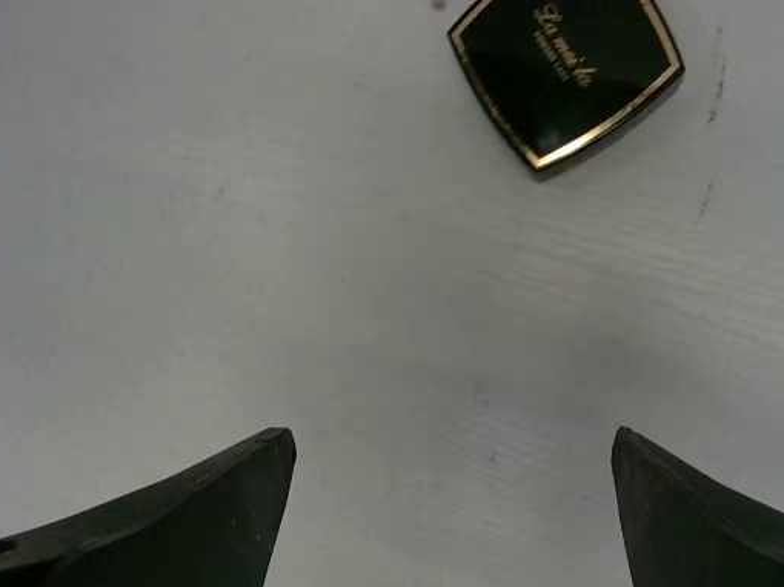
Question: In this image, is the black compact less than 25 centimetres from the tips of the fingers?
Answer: Yes

